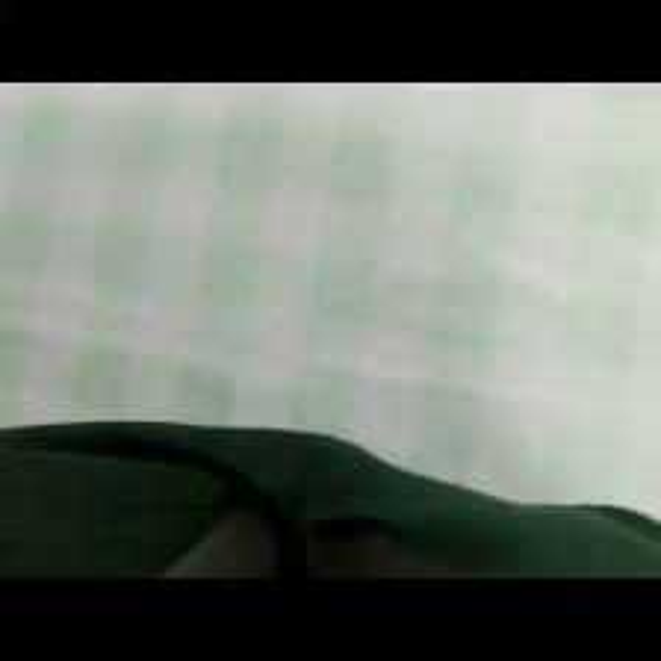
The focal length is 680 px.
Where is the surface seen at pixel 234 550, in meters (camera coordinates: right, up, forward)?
(-0.011, -0.039, 0.144)

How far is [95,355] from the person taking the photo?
0.439 metres

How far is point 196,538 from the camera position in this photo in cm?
32.9

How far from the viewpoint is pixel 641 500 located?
40.4 cm

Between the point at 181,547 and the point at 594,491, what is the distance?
25.1 centimetres

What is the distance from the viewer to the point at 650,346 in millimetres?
420

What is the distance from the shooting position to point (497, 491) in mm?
413

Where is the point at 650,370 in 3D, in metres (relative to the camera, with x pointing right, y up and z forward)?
(0.224, -0.002, 0.418)

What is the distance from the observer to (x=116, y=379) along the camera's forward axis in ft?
1.426

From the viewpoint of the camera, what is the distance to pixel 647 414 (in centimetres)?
41.4

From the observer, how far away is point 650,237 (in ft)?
1.406

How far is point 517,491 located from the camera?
414 millimetres

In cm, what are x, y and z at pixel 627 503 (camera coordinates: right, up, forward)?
(20.3, -8.1, 40.5)

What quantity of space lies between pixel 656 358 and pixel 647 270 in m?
0.056
